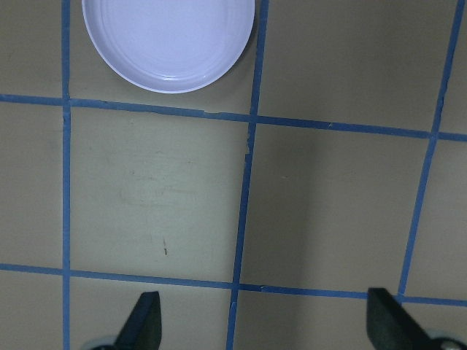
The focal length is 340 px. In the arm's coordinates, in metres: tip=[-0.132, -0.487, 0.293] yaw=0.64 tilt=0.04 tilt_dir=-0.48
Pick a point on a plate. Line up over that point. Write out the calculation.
Plate: pixel (171, 47)
Spot straight below the gripper: (242, 185)
Offset right in the picture ≈ -0.086 m
Offset up in the picture ≈ 0.179 m
Picture right, in the arm's axes = (cos(yaw), sin(yaw)) = (cos(0.64), sin(0.64)) = (0.802, 0.597)
Picture up, in the arm's axes = (-sin(yaw), cos(yaw)) = (-0.597, 0.802)
Move = offset right × picture right + offset up × picture up = -0.086 × (0.802, 0.597) + 0.179 × (-0.597, 0.802) = (-0.176, 0.092) m
New position = tip + move = (-0.132, -0.487) + (-0.176, 0.092) = (-0.308, -0.395) m
Length of the move = √((-0.176)² + 0.092²) = 0.199 m
Already lined up (within 0.02 m)? 0.199 ≥ 0.02, so no
